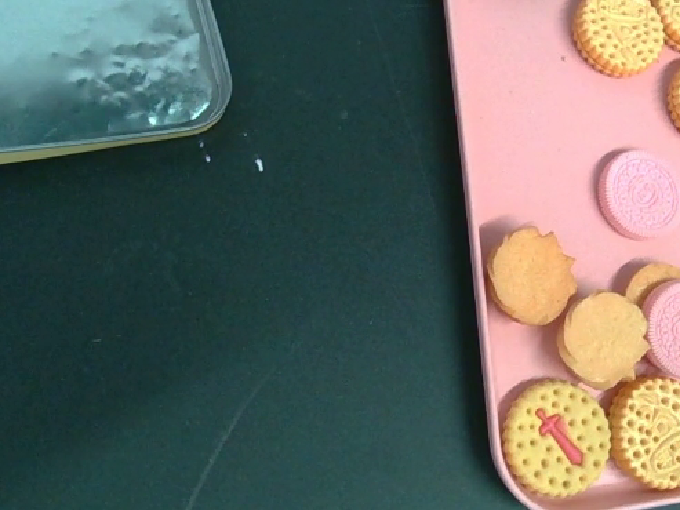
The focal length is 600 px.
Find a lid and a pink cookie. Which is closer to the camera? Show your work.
Lid: pixel (24, 44), depth ≈ 23.0 cm
Pink cookie: pixel (642, 196), depth ≈ 28.5 cm
Compare the depths: 23.0 < 28.5
Closer to the camera: lid
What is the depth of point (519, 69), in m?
0.287
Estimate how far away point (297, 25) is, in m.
0.265
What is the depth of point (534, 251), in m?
0.254
